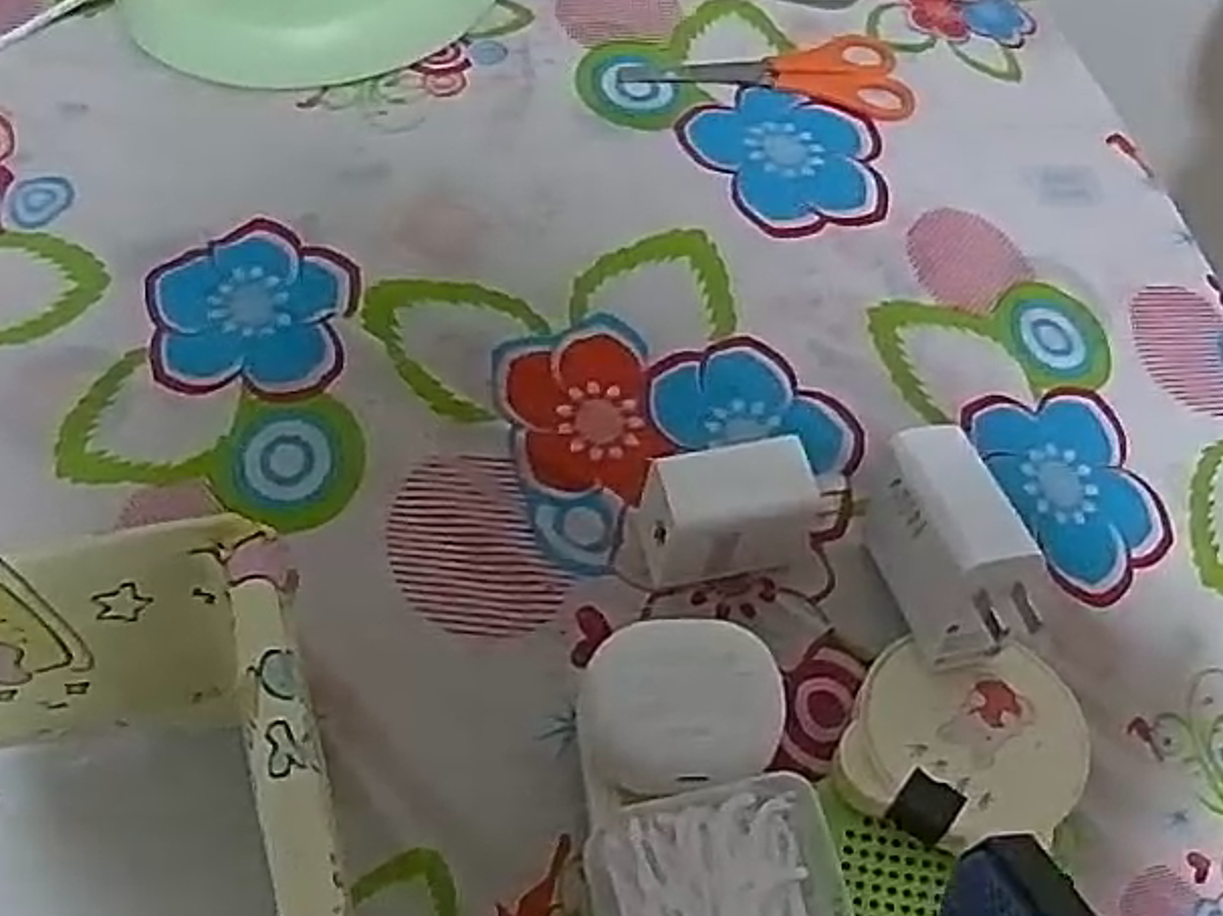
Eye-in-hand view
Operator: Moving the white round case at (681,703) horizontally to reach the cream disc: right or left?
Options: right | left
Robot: right
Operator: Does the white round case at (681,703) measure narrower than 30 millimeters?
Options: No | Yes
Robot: No
